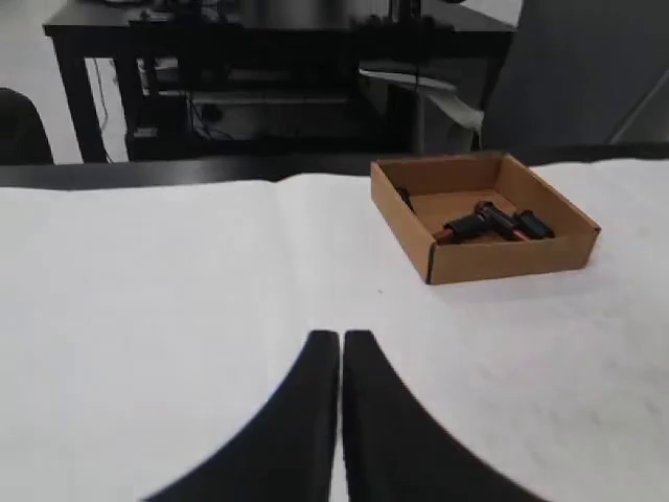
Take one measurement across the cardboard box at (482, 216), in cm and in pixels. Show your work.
Actual size ≈ 16.7 cm
Endpoints: (388, 223), (579, 210)
Size in the image = sqrt((579 - 388)^2 + (223 - 210)^2) = 191 px
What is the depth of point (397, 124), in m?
2.282
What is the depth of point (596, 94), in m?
0.962
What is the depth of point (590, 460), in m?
0.293
